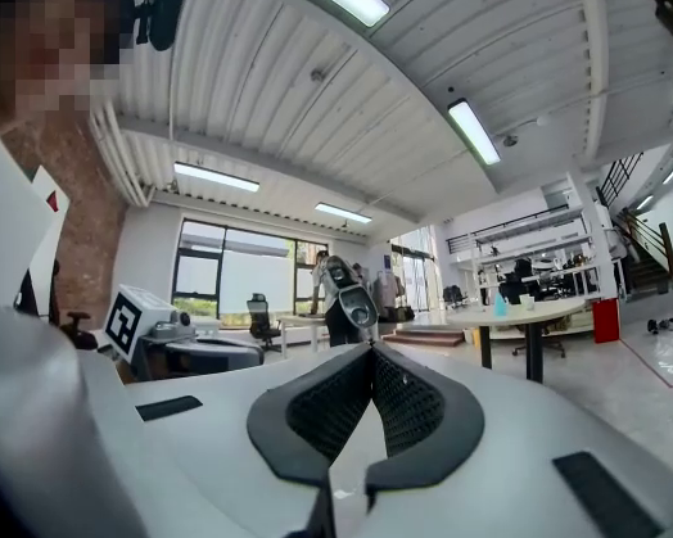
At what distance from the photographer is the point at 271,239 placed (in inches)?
187.66

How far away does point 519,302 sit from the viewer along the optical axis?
1.910 m

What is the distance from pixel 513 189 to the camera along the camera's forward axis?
2537mm

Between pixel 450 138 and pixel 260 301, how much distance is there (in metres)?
4.271

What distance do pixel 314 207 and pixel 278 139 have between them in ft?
6.439

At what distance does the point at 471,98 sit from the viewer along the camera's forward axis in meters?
1.299

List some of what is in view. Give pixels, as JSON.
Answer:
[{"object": "table", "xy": [537, 313]}]

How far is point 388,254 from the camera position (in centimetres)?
621.6

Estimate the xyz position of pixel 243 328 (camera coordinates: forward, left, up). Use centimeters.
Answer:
(415.3, 206.9, -131.2)

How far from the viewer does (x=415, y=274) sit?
241.05 inches

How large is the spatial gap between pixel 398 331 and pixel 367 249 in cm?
270.8

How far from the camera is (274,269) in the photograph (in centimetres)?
472.1

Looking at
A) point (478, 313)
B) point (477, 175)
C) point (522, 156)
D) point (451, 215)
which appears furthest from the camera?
point (451, 215)

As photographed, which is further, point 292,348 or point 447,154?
point 292,348

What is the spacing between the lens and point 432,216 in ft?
13.434

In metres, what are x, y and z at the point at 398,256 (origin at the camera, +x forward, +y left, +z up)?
(6.154, -2.049, 0.410)

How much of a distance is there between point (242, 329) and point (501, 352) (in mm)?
4831
